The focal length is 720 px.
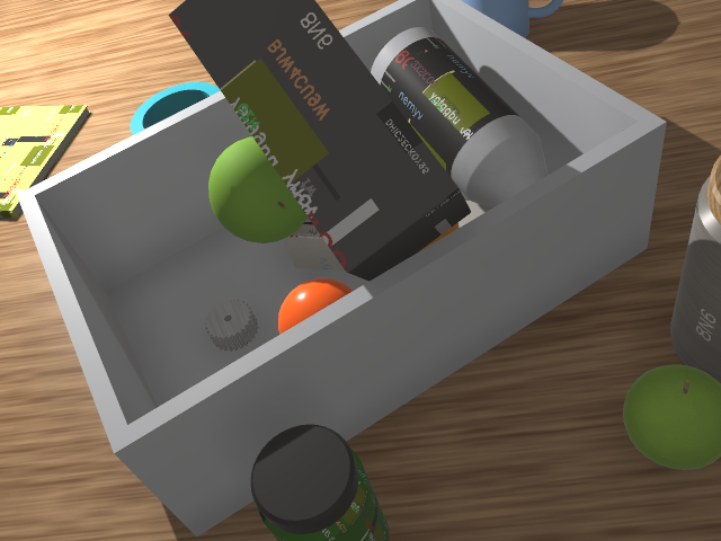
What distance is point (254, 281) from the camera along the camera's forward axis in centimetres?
59.5

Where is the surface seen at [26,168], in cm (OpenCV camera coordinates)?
(-35.3, -10.8, 75.4)

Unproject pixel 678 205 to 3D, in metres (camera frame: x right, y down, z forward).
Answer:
(0.247, -0.050, 0.562)

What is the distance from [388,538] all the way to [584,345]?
18.9 cm

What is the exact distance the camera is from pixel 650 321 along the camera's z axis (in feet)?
1.643

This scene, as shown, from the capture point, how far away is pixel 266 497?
0.362 m

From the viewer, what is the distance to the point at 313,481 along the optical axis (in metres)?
0.363

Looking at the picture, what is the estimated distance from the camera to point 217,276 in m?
0.606

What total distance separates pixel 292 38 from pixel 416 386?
9.39 inches

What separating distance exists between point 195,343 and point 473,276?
238 mm

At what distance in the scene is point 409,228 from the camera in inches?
15.65

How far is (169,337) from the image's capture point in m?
0.573

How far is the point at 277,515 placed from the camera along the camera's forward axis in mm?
355

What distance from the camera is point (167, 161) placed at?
57.5cm

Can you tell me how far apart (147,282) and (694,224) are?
1.410 feet

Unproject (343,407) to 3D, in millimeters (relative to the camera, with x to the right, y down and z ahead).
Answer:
(-11, 88, 459)

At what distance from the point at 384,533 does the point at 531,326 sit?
7.27 inches
